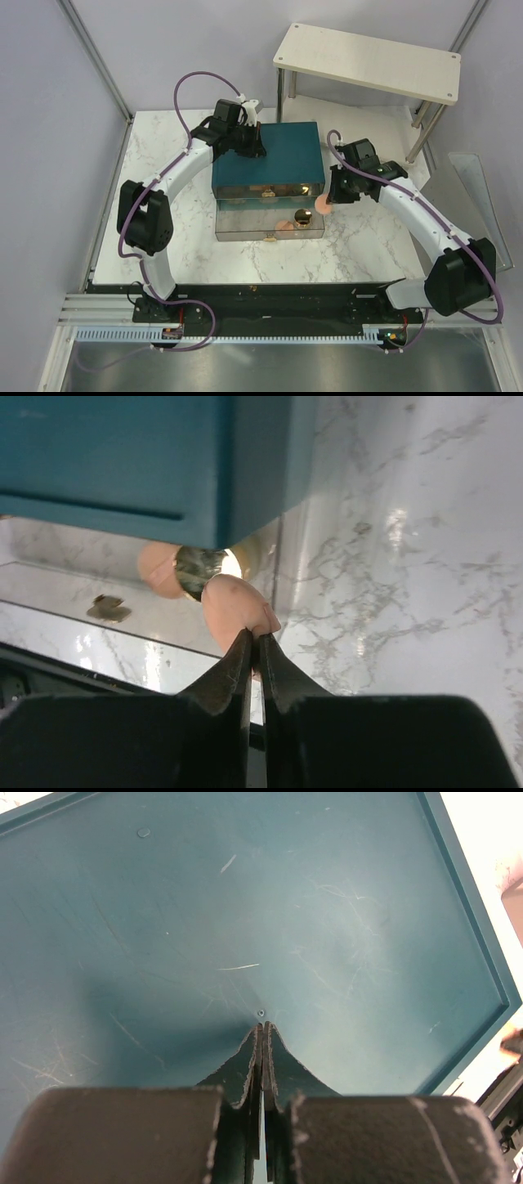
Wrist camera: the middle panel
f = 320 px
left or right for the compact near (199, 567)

Left

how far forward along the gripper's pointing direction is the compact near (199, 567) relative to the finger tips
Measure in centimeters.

~8.6 centimeters

